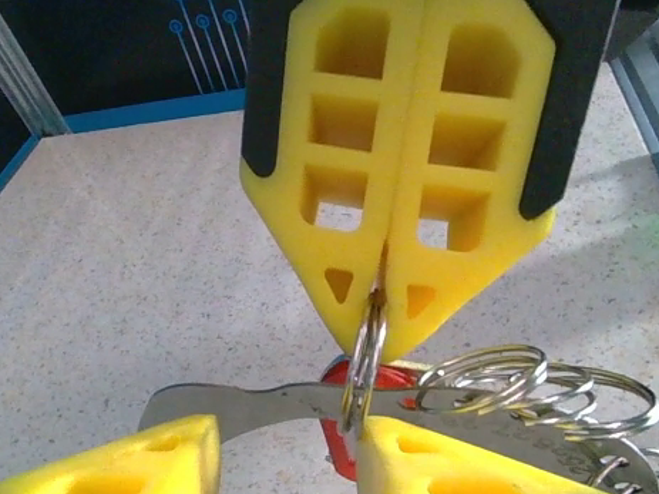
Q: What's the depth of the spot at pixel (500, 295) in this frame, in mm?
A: I'd estimate 409 mm.
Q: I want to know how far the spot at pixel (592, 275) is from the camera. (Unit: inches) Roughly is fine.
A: About 16 in from the camera.
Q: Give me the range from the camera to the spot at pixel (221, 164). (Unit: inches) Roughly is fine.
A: It's about 24 in away.
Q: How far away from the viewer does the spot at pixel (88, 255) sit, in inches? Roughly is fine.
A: Depth: 21 in.
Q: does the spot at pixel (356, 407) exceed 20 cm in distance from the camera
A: No.
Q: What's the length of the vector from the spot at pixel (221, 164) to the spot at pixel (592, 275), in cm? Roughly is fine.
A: roughly 38 cm
